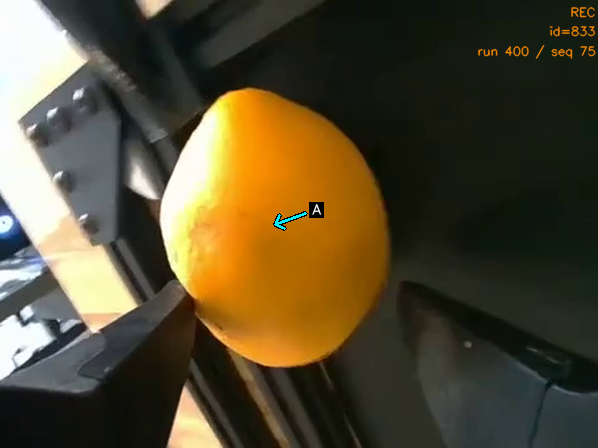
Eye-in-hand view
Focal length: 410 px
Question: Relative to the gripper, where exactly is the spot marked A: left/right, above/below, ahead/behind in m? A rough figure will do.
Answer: left 0.01m, up 0.03m and back 0.02m

